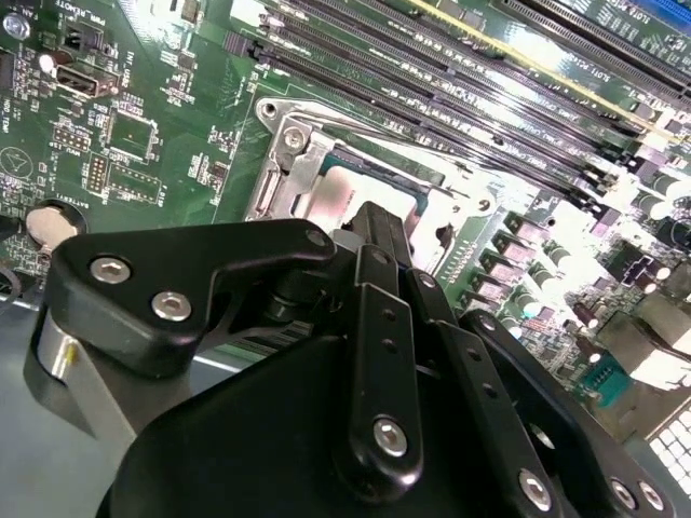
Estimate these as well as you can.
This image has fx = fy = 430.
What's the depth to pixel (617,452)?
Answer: About 9.2 centimetres from the camera.
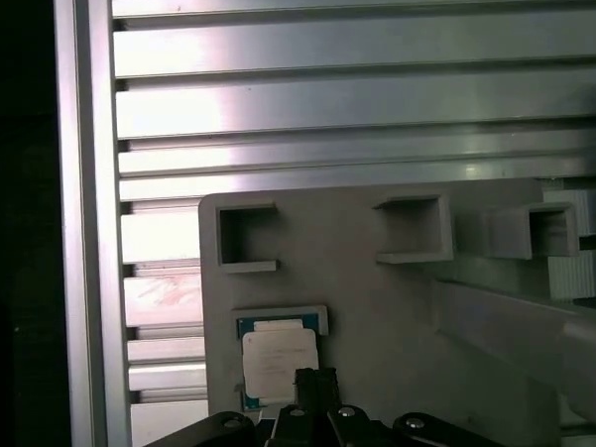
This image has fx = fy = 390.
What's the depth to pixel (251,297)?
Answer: About 24.1 centimetres from the camera.
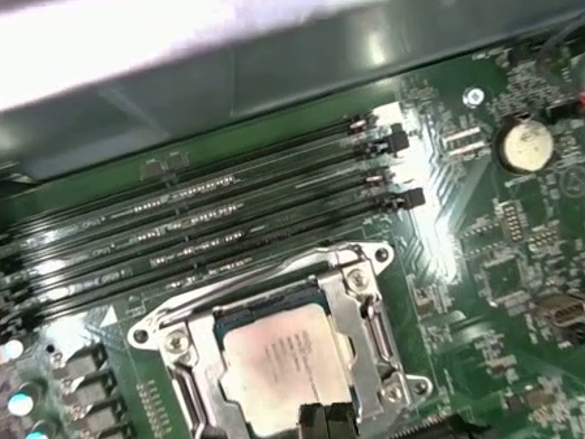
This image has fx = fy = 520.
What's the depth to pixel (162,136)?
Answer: About 17.9 centimetres from the camera.
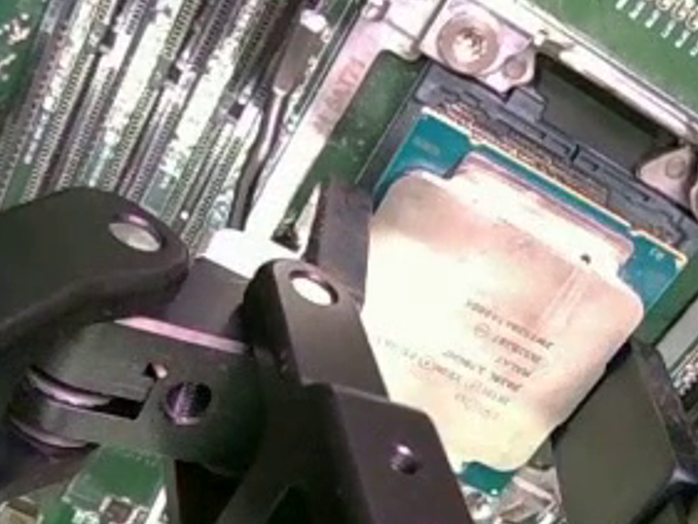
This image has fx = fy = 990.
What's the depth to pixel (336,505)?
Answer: About 8.0 centimetres from the camera.
